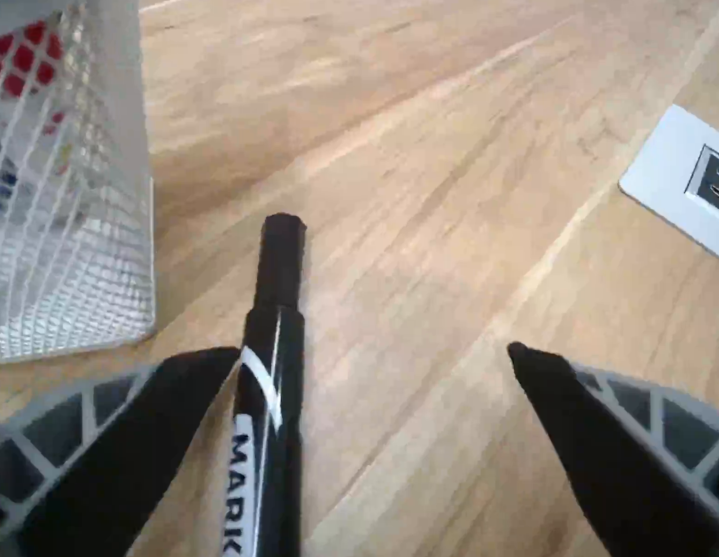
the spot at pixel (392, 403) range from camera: 13 centimetres
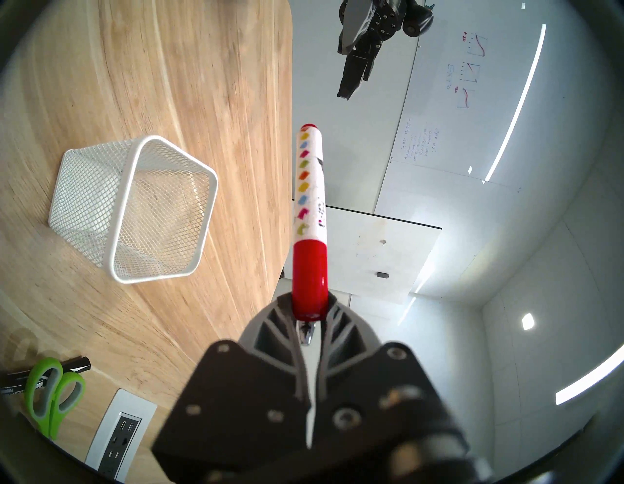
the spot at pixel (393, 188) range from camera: 220 centimetres
